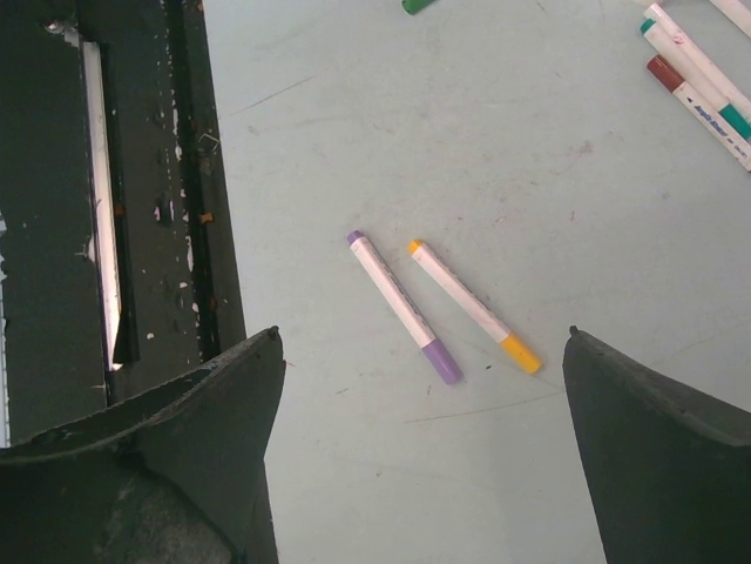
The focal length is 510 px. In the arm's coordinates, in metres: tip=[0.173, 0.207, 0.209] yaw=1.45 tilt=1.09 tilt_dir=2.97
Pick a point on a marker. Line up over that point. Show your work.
Marker: pixel (428, 343)
Spot straight below the gripper: (395, 363)
Error right in the picture ≈ 0.022 m
Error up in the picture ≈ 0.013 m
Picture right, in the arm's axes = (cos(yaw), sin(yaw)) = (cos(1.45), sin(1.45)) = (0.121, 0.993)
Picture up, in the arm's axes = (-sin(yaw), cos(yaw)) = (-0.993, 0.121)
Move = error right × picture right + error up × picture up = 0.022 × (0.121, 0.993) + 0.013 × (-0.993, 0.121) = (-0.010, 0.023) m
Target = tip + move = (0.173, 0.207) + (-0.010, 0.023) = (0.163, 0.230) m
Distance to move = √((-0.010)² + 0.023²) = 0.025 m
Lined up before the move (within 0.02 m)? 0.025 ≥ 0.02, so no
